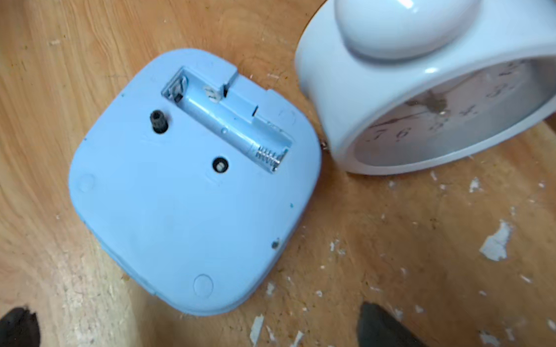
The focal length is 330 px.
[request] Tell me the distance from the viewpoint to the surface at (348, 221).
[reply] Looks like 0.176 metres.
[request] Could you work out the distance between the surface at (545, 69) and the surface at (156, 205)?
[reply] They're about 0.141 metres apart.
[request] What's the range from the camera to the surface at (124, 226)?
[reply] 0.113 metres or so.
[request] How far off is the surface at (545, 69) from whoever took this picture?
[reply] Depth: 0.137 metres.
